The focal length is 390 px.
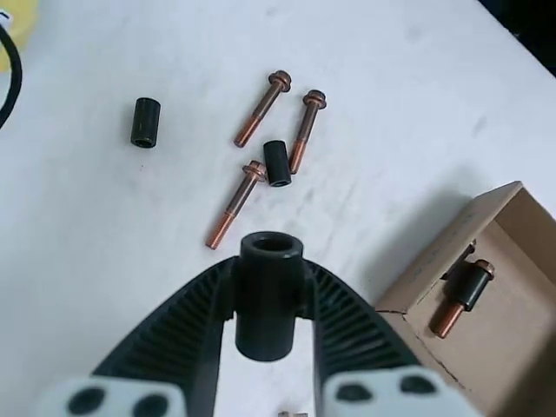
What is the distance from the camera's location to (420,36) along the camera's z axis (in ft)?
1.27

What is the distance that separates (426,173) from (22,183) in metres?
0.32

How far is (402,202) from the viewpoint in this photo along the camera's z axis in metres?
0.34

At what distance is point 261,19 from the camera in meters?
0.35

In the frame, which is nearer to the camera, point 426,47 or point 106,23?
point 106,23

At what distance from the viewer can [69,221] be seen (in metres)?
0.27

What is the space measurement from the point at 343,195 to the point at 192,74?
159 millimetres

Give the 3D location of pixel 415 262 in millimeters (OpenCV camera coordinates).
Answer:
(107, 44, 321)

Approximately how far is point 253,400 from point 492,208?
226 millimetres

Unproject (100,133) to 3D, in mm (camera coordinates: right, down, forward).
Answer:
(-137, -56, 293)

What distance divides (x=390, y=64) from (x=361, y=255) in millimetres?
186

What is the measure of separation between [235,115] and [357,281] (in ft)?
0.55

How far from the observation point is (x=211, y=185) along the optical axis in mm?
303

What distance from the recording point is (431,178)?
35.1 cm

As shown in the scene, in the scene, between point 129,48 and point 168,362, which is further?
point 129,48

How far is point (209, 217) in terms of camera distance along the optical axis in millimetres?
297

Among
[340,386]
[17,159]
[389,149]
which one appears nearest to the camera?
[340,386]

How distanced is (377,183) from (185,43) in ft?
0.66

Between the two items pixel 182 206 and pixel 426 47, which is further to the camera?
pixel 426 47

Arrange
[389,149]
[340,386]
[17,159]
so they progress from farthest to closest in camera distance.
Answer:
[389,149], [17,159], [340,386]

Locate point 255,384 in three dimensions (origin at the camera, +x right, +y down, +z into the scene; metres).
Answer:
(-0.021, 0.123, 0.276)

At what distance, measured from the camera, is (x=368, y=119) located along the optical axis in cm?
35.0

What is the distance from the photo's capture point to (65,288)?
0.861 feet
